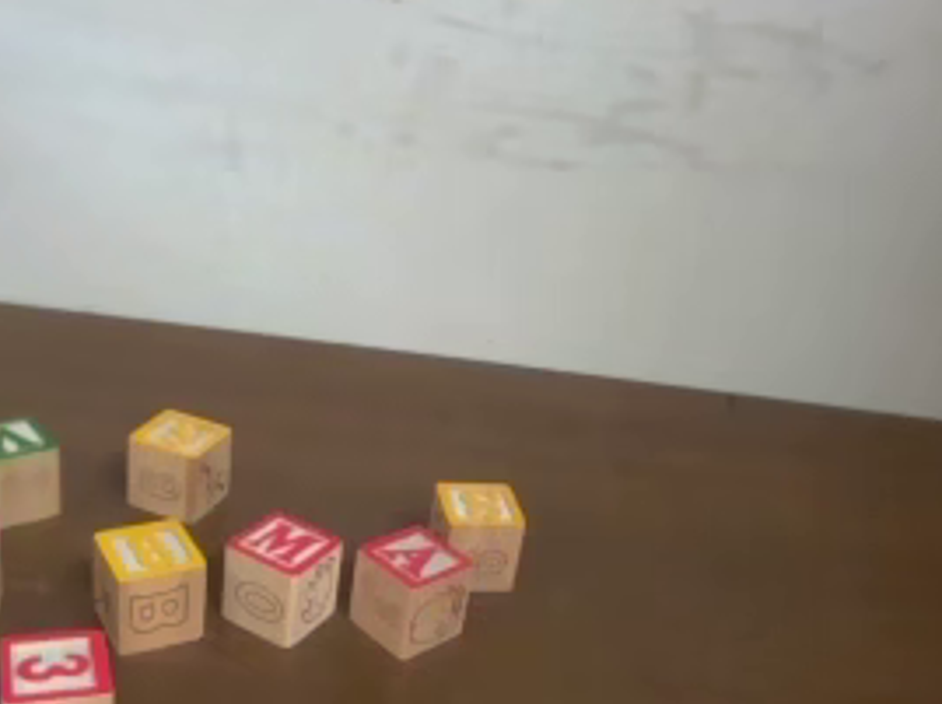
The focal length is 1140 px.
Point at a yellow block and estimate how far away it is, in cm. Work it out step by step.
Position in the image: (145, 551)
Endpoints: (106, 558), (189, 542)
Apparent size = sqrt((189 - 106)^2 + (558 - 542)^2) = 85 px
Actual size ≈ 2.8 cm
Distance from the camera = focal length * actual size / apparent size = 1140 * 2.8 / 85 = 37.6 cm
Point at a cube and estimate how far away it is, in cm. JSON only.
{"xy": [54, 663], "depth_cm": 32.5}
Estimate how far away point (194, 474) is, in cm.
44.8
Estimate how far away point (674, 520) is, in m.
0.512
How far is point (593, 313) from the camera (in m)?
0.623
